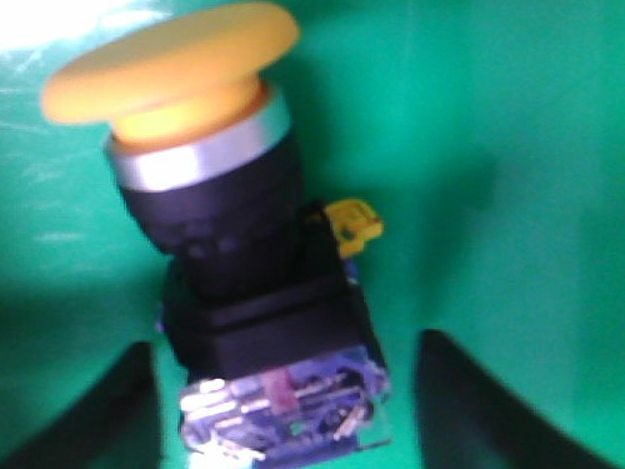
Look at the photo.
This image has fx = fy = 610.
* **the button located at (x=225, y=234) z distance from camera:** 0.09 metres.
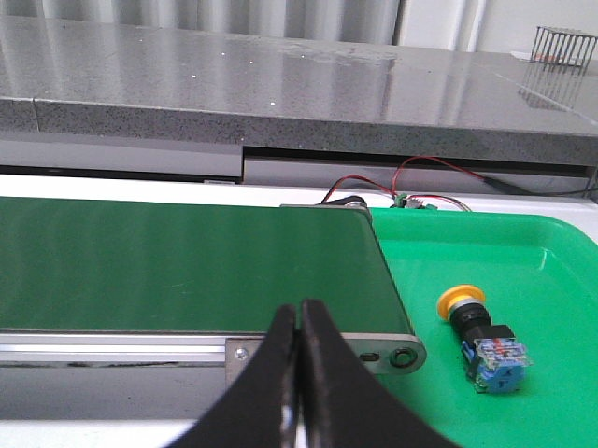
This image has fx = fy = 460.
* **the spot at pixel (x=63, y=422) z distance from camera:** 0.27 metres.
